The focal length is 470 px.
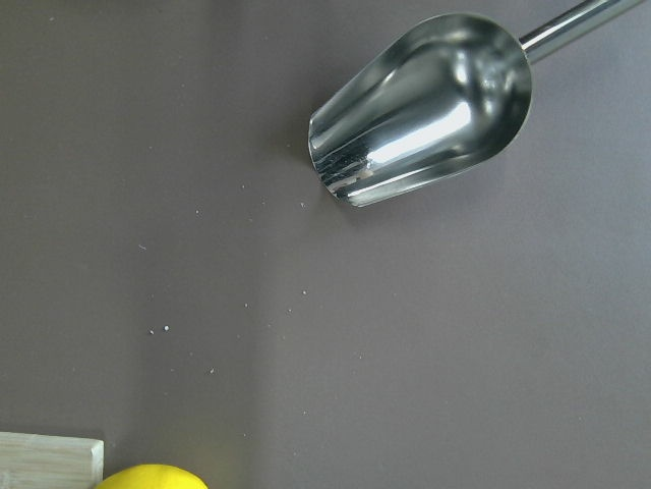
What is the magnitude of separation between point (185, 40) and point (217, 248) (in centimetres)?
15.1

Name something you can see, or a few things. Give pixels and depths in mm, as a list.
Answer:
- metal scoop (426, 101): 314 mm

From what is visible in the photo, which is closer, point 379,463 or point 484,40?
point 484,40

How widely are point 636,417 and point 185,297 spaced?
1.116 ft

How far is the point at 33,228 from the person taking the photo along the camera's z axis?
34.0cm

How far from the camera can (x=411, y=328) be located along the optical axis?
341 millimetres

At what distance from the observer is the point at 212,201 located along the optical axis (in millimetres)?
339

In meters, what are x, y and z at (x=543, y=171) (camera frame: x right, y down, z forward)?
(0.156, -0.051, 0.339)

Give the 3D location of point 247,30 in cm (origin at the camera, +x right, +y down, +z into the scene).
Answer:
(-5.7, -15.2, 33.7)

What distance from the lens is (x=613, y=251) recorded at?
0.340m

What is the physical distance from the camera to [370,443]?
1.126 feet

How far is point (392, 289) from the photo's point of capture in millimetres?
341

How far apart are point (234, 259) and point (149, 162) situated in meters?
0.093

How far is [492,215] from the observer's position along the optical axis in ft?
1.114

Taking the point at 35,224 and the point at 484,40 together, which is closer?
the point at 484,40

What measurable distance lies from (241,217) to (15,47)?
0.669 ft

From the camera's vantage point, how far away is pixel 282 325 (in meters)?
0.341

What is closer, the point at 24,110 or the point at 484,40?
the point at 484,40
